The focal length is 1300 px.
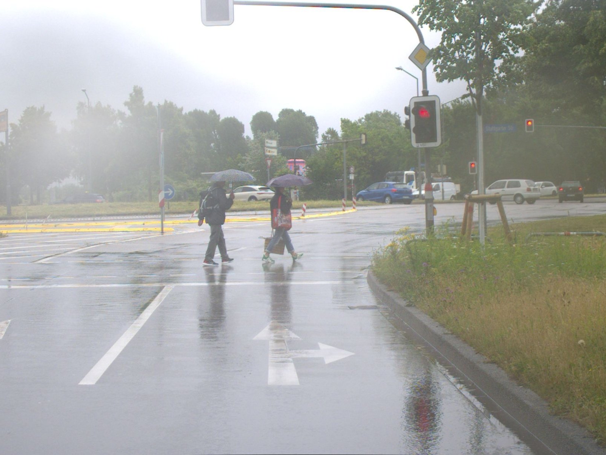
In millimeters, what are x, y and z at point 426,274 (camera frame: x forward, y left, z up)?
(16553, -1570, -598)

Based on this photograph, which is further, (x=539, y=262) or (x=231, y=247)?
(x=231, y=247)

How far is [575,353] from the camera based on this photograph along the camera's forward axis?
9.63m

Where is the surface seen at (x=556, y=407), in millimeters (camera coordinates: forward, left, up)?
(8249, -1614, -1136)

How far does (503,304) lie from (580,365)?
161 inches

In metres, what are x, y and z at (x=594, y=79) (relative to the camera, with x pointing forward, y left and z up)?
(32.37, -7.27, 3.67)

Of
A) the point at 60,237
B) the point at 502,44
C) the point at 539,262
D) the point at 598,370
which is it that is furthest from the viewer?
the point at 60,237

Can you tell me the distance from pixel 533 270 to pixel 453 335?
3.48 metres

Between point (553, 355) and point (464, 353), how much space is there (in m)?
1.58

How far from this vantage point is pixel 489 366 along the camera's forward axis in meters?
10.2

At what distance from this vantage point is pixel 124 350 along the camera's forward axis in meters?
12.1

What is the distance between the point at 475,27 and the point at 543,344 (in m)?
8.06

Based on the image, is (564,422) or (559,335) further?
(559,335)

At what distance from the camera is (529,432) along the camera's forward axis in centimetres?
827

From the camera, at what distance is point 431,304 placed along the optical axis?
49.1 ft

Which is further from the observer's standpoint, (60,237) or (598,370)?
(60,237)

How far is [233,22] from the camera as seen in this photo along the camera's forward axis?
83.4ft

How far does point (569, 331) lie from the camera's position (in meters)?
10.8

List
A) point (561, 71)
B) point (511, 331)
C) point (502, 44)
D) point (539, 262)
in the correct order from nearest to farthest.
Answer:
1. point (511, 331)
2. point (539, 262)
3. point (502, 44)
4. point (561, 71)

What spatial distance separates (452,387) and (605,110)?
13781mm

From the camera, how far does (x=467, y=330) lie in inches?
474

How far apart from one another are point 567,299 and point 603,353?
347cm

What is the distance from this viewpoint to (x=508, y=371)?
990cm
